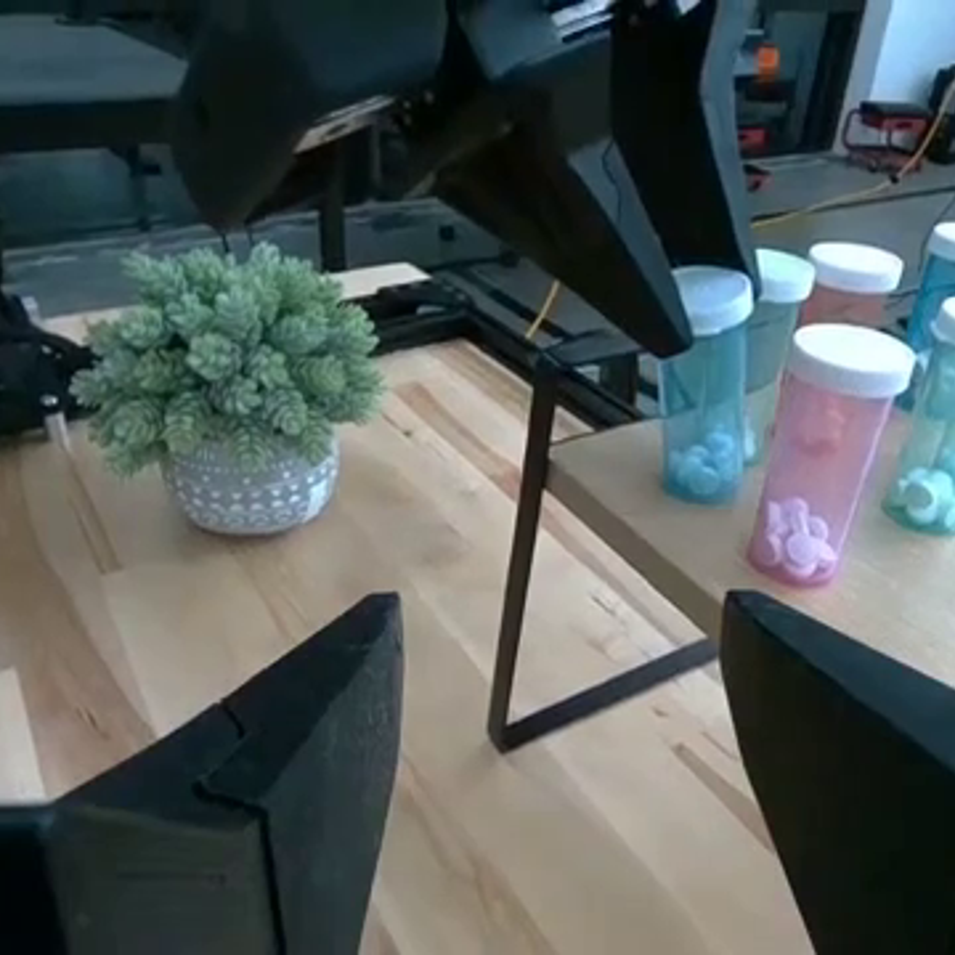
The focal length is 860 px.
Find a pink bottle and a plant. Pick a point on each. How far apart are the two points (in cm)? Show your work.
Pink bottle: at (852, 362), depth ~ 18.2 cm
Plant: at (232, 362), depth ~ 39.0 cm
Difference in the image plane ~ 19.7 cm
Depth difference = 39.0 - 18.2 = 20.8 cm
Total distance = sqrt(difference in the image plane**2 + depth difference**2) = sqrt(19.7**2 + 20.8**2) = 28.6 cm
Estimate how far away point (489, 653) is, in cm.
39.8
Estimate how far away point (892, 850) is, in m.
0.070
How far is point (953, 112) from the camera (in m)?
4.816
